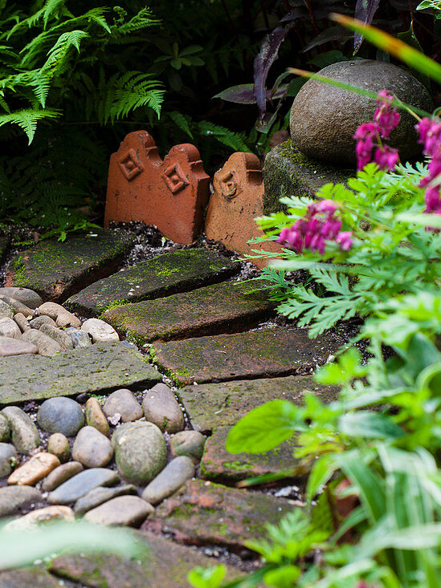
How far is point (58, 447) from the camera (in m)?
2.214
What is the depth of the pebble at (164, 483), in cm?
216.8
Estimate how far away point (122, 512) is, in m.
2.134
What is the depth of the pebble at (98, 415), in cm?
224.4
